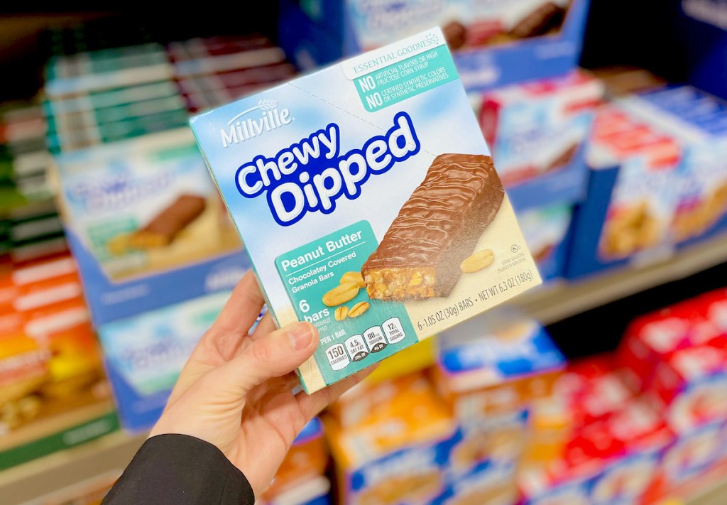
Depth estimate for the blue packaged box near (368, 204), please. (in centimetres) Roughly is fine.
48 cm
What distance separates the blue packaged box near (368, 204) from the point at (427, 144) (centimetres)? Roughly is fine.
5 cm
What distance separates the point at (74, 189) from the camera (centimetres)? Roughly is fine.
53 cm
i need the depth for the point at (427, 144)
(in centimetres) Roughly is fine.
49 cm
